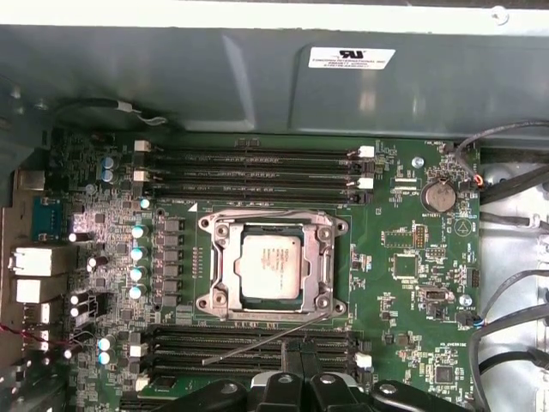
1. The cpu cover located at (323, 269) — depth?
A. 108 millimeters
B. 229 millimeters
B. 229 millimeters
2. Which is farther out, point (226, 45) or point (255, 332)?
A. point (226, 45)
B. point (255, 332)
B. point (255, 332)
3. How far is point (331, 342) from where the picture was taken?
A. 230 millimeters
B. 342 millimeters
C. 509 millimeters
A. 230 millimeters
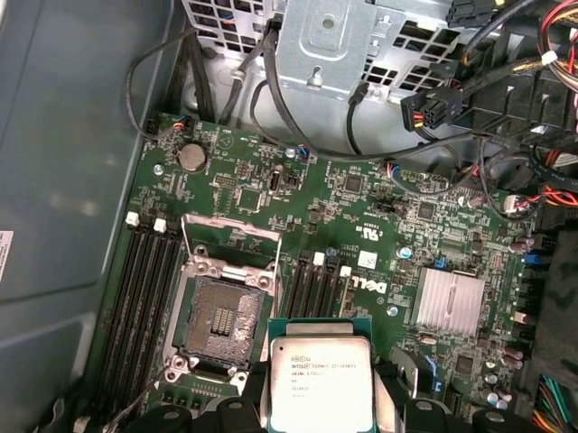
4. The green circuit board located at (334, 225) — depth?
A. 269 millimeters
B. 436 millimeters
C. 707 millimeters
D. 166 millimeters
A. 269 millimeters
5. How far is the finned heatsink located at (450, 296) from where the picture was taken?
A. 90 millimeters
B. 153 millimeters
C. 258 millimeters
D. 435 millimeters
C. 258 millimeters
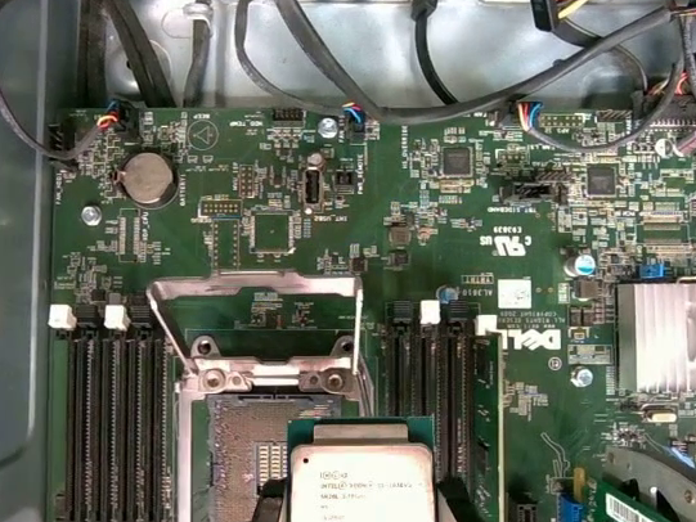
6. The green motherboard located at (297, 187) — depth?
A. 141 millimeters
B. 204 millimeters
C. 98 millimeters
B. 204 millimeters
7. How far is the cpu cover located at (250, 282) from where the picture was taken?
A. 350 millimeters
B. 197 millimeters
B. 197 millimeters
